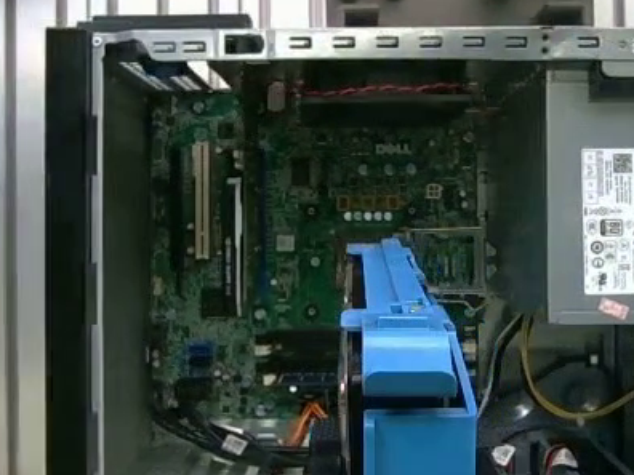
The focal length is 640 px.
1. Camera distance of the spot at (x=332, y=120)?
0.441 meters
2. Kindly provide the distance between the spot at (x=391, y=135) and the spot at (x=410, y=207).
0.056 meters
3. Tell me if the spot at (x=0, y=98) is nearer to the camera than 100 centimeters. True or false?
true
